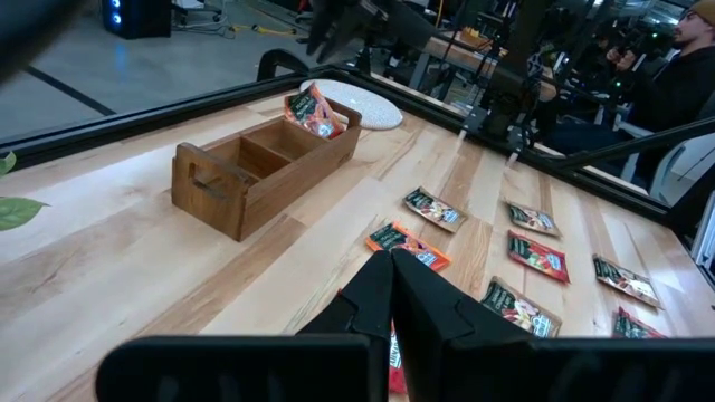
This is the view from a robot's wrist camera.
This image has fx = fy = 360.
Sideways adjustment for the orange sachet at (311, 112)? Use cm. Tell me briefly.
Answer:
It's 7.2 centimetres to the left.
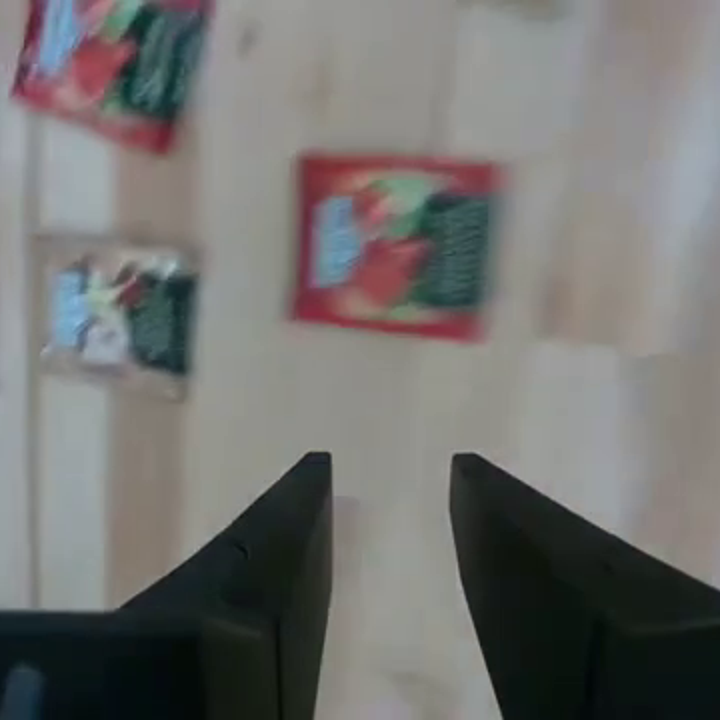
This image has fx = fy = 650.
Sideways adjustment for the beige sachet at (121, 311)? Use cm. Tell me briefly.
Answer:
It's 10.0 centimetres to the left.
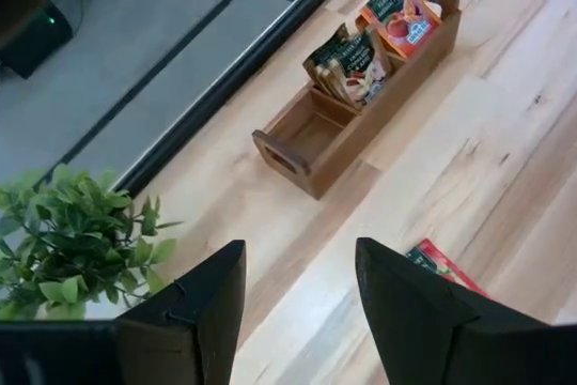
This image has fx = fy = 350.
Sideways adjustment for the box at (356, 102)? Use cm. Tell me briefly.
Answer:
It's 7.4 centimetres to the right.
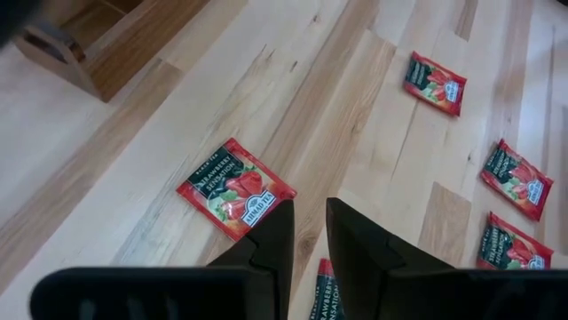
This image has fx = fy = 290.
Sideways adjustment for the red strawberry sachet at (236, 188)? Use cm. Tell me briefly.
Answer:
It's 5.1 centimetres to the left.
